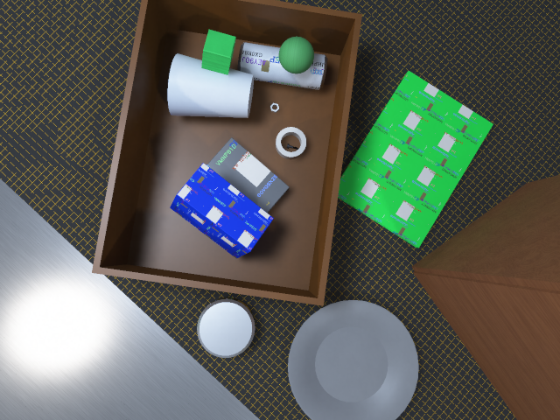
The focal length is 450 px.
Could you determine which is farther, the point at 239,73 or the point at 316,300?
the point at 239,73

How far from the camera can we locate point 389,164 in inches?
28.21

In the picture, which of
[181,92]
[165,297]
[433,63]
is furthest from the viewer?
[433,63]

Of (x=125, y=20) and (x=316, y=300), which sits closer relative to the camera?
(x=316, y=300)

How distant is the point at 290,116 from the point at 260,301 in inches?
11.67

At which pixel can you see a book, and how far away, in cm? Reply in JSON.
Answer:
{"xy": [412, 159], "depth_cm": 71.9}

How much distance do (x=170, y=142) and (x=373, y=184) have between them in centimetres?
32.8

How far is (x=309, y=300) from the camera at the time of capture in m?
0.58

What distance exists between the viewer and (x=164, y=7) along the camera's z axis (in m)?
0.66

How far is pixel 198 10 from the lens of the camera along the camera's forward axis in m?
0.66

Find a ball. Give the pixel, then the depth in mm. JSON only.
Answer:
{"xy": [296, 55], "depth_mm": 628}

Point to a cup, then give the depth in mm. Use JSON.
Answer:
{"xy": [207, 90], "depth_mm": 639}

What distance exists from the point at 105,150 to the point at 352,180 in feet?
1.29

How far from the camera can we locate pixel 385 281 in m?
0.71

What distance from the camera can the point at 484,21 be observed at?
0.76 metres

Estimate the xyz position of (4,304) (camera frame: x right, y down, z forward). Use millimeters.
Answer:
(-788, 272, 1291)

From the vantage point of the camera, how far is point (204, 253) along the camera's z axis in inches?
27.54

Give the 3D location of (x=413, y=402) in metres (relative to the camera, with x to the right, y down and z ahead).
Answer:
(0.206, 0.296, 0.695)

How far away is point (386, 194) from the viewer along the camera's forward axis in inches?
28.03

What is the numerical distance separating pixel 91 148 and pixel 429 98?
1.787 ft
